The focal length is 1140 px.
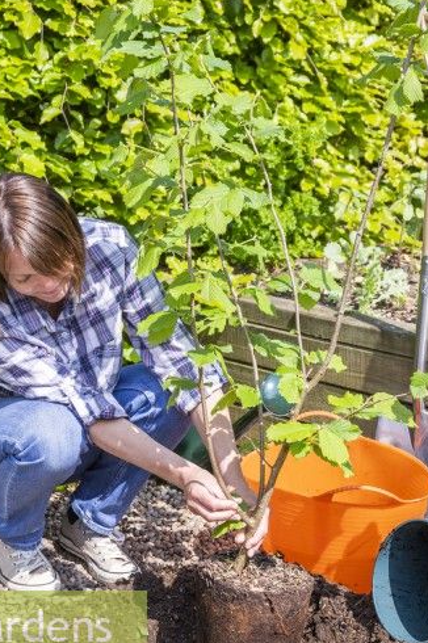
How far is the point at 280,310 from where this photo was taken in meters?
3.83

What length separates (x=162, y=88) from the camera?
2503 millimetres

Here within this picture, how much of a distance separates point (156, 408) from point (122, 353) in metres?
0.44

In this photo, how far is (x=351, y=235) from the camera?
14.0 ft

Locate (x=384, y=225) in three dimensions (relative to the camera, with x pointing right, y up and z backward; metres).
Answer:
(0.65, 0.37, -4.40)

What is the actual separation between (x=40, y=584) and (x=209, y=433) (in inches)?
31.6

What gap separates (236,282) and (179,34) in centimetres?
117

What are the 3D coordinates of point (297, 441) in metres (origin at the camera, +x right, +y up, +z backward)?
(0.18, -0.25, -2.39)

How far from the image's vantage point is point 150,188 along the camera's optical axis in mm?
2483

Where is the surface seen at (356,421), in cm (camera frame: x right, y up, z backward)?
(47, -33, -376)

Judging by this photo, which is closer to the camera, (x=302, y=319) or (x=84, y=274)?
(x=84, y=274)

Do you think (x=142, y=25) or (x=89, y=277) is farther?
(x=89, y=277)

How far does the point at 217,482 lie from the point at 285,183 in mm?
1759

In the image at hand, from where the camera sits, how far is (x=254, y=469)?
3.13m

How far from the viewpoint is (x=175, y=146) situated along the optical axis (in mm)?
2457

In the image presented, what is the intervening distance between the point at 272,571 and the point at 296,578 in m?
0.06

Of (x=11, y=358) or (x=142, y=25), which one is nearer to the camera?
(x=142, y=25)

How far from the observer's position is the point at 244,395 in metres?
2.45

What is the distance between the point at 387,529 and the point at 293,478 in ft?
1.41

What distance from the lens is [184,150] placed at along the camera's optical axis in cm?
247

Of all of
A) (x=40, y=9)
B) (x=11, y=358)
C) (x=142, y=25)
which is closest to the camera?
(x=142, y=25)

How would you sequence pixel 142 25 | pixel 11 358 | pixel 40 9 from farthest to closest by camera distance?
pixel 40 9 → pixel 11 358 → pixel 142 25

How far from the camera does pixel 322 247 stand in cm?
426
